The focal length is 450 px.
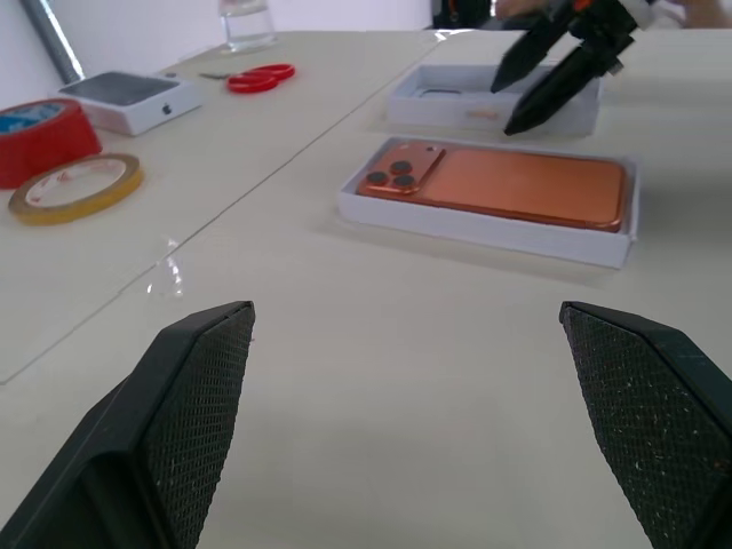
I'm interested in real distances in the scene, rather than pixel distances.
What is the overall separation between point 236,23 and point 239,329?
0.722 metres

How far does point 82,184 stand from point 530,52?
1.284ft

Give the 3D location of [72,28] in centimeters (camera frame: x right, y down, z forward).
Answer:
(-51.6, -43.4, 78.3)

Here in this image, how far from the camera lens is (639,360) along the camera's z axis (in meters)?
0.074

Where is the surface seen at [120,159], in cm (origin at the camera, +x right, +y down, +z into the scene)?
(-22.4, -10.5, 40.9)

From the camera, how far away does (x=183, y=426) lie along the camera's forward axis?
0.216ft

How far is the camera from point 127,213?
35.1cm

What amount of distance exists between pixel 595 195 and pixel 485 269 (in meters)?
0.078

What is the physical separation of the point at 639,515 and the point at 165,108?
1.787ft

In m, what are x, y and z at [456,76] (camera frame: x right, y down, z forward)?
(0.091, -0.197, 0.445)

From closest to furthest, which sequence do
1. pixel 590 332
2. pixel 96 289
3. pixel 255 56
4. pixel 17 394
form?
1. pixel 590 332
2. pixel 17 394
3. pixel 96 289
4. pixel 255 56

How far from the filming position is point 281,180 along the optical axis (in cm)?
35.8

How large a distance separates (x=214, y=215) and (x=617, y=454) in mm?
304

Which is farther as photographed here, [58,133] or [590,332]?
[58,133]

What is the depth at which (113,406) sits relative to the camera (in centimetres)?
6.1

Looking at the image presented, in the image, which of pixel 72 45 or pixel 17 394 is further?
pixel 72 45

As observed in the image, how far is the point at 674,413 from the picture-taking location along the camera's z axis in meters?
0.065

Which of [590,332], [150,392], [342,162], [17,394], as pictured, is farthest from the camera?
[342,162]

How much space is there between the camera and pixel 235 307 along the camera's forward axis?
94 millimetres

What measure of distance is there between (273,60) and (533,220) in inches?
21.52

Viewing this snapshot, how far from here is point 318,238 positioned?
0.290m

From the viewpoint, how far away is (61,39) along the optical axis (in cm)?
76.2

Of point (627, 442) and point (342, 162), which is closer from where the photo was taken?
point (627, 442)
